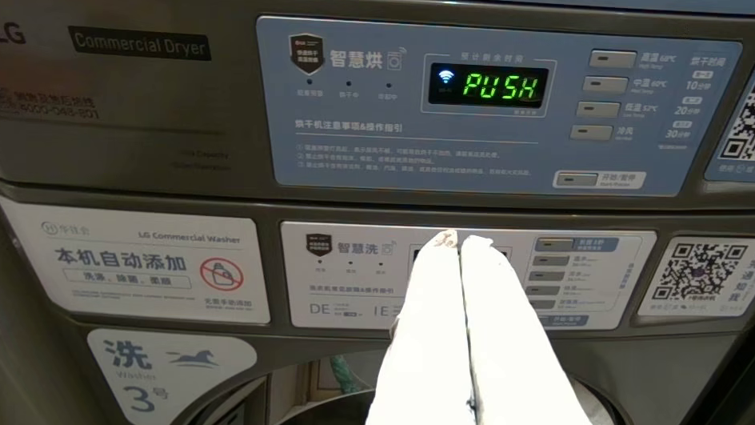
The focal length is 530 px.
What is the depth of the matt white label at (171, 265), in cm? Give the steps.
True size ~ 18.7 cm
Edge pixels: (26, 253), (262, 274)
Size in the image = sqrt((262 - 26)**2 + (274 - 253)**2) = 237 px
Depth = focal length * true size / size in the image = 530 * 18.7 / 237 = 41.8 cm
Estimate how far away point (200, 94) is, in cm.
31.5
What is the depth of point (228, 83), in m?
0.311
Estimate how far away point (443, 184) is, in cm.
35.4
